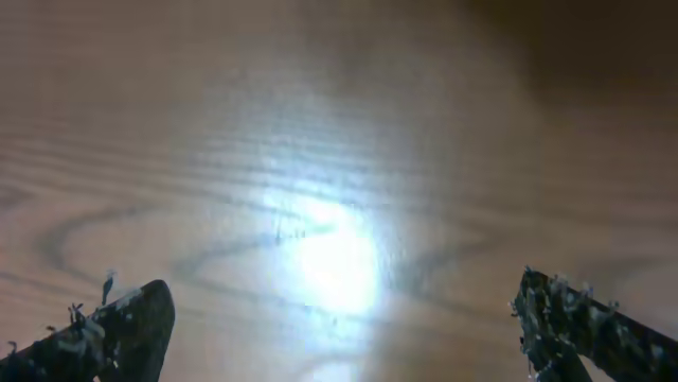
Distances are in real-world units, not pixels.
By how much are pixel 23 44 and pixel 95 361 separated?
0.629 feet

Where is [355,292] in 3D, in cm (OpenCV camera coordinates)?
(1.2, 6.2, 20.7)

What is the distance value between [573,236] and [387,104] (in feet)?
0.382

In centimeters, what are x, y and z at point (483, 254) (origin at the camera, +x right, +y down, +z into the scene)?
(8.0, 3.5, 18.5)

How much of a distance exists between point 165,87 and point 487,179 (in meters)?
0.169

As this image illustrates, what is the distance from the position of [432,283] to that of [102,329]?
167mm

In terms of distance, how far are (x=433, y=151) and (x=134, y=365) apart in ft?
0.467

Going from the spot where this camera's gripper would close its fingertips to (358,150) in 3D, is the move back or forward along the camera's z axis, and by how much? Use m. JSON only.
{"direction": "forward", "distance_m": 0.078}

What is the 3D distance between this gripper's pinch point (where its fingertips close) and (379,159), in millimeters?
95

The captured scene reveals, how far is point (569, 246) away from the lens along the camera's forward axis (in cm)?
17.6

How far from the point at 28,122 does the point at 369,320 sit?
231 millimetres

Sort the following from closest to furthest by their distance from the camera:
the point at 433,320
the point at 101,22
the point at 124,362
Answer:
the point at 124,362 < the point at 101,22 < the point at 433,320

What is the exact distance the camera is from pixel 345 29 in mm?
152

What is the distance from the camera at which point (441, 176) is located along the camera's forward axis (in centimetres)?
17.2

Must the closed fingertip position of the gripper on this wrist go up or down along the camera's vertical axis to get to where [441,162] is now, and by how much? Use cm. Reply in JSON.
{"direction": "up", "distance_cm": 4.8}

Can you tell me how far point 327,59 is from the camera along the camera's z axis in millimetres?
158

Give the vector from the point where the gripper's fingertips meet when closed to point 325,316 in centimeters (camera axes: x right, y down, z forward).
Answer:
(-0.6, 4.6, 12.3)

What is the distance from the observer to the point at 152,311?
85mm

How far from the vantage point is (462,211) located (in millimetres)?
177

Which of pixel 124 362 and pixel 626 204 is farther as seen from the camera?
pixel 626 204

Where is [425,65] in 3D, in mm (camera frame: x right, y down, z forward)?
(40, -55, 153)

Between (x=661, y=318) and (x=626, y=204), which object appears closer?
(x=626, y=204)

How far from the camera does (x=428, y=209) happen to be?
180mm

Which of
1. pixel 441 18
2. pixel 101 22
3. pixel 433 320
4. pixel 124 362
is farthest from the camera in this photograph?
pixel 433 320

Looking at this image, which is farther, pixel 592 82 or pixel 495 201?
pixel 495 201

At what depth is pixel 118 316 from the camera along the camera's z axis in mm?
73

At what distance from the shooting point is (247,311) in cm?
22.6
